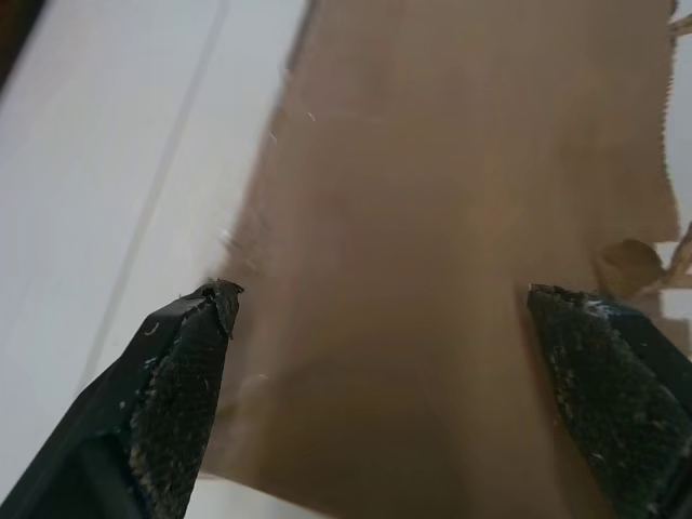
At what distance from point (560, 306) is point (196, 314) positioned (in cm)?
7.3

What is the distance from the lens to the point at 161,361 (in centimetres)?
6.7

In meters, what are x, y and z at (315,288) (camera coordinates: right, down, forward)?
(-0.008, 0.006, 0.108)

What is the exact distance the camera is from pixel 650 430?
0.062m

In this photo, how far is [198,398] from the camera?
79 millimetres

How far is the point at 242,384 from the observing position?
3.94 inches

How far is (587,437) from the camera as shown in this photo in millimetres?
77

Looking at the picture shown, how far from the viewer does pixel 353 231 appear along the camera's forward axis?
0.113 meters

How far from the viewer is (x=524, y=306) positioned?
10.5 cm

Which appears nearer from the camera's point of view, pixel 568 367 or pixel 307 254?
pixel 568 367

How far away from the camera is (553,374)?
0.297 feet

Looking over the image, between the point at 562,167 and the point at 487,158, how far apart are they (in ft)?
0.067

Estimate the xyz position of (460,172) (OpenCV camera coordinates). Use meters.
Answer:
(0.032, -0.025, 0.118)

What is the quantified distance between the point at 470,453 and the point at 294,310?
5.2 centimetres

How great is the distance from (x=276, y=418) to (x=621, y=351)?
70 millimetres

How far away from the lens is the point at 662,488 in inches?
2.37

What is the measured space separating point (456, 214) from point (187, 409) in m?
0.080

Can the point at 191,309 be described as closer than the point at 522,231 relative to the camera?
Yes

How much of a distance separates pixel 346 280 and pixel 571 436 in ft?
0.193

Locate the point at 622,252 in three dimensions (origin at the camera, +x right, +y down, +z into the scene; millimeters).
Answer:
(68, -3, 104)
